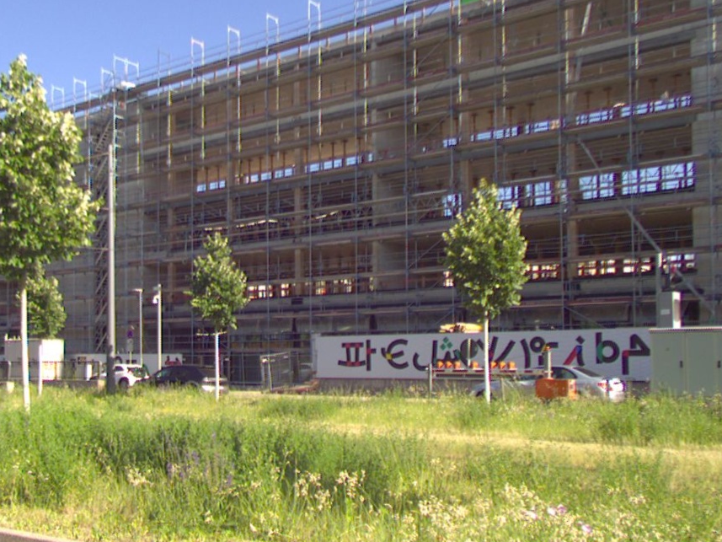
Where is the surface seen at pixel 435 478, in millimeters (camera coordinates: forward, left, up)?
(9316, -786, -2191)

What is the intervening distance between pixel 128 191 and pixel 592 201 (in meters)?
33.0

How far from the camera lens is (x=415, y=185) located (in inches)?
1863

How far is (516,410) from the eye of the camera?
20685 millimetres

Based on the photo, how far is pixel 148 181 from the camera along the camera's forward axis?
57.8m

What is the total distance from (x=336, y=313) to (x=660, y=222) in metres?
17.3

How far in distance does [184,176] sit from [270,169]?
787cm

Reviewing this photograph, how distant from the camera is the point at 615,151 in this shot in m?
46.2

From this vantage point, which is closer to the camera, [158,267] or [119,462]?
[119,462]

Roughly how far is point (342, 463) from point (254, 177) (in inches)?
1789

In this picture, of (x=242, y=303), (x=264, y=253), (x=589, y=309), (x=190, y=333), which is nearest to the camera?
(x=242, y=303)

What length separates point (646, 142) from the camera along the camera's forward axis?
146ft

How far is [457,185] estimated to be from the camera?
52.7 m

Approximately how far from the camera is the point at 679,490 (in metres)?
9.34

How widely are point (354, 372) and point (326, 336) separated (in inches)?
357

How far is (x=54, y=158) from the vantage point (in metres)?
11.1

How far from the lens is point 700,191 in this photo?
41.3m

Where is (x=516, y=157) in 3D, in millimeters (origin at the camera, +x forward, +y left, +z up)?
(46259, -7728, 5644)

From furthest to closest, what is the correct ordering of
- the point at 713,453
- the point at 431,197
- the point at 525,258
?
the point at 431,197
the point at 525,258
the point at 713,453

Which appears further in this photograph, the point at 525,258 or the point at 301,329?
the point at 301,329

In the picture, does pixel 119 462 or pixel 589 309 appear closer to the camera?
pixel 119 462

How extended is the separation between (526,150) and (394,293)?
9905mm

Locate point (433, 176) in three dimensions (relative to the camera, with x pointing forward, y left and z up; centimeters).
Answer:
(4993, -386, 516)
